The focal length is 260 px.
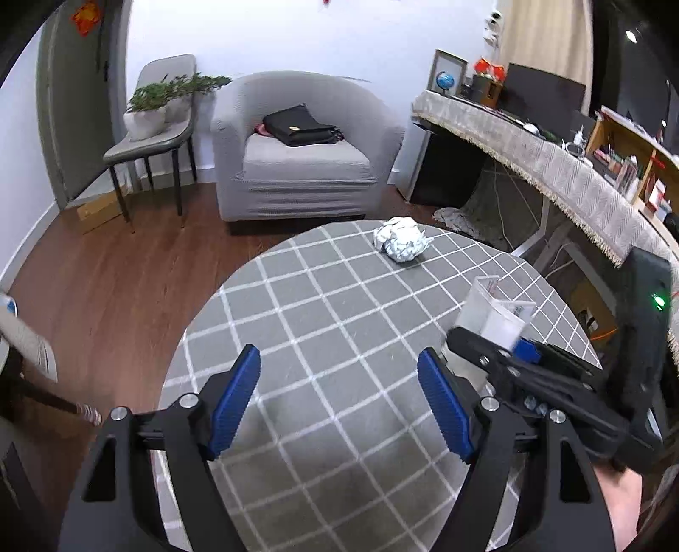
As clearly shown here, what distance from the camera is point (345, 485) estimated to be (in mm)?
123

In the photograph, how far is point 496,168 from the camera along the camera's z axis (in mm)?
1289

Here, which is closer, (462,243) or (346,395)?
(346,395)

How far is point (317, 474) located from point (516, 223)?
1.565 metres

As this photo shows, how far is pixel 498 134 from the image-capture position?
798 millimetres

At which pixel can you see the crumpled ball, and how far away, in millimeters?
(401, 239), 261 millimeters

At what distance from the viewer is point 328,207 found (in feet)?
3.364

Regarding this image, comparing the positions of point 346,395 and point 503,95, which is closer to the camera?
point 346,395

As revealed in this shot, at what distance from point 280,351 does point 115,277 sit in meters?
1.087

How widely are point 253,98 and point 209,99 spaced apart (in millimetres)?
330

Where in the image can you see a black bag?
[299,125]

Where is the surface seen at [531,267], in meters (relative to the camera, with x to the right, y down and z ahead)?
(0.297, -0.021, 0.319)

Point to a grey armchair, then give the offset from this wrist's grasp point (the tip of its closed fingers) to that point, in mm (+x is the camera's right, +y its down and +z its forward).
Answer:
(296,169), offset (-145, -435, 739)

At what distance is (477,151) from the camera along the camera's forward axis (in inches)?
50.14

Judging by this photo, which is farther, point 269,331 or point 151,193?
point 151,193

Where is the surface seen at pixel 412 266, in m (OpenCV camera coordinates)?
(0.082, -0.016, 0.274)

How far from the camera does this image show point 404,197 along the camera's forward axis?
153.3cm

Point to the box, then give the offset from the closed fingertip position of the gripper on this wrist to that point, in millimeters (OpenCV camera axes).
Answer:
(494,314), offset (101, -13, 14)

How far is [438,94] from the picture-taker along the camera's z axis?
109.3cm

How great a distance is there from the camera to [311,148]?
3.108ft

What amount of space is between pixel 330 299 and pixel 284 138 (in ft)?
3.140

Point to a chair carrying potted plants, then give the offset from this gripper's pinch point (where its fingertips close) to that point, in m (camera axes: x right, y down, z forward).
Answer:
[166,101], offset (-0.749, -0.821, 0.618)
